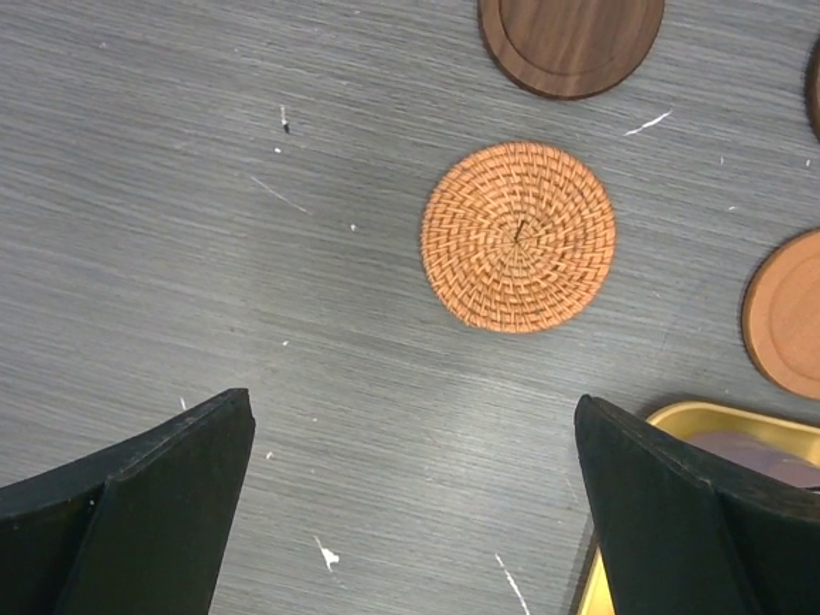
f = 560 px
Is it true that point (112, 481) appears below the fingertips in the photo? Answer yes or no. Yes.
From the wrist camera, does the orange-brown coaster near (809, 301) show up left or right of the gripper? right
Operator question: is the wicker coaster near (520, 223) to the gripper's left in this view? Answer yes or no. No.
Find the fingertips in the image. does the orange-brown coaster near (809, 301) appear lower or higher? Higher.
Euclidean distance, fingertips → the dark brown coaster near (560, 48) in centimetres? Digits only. 21.3
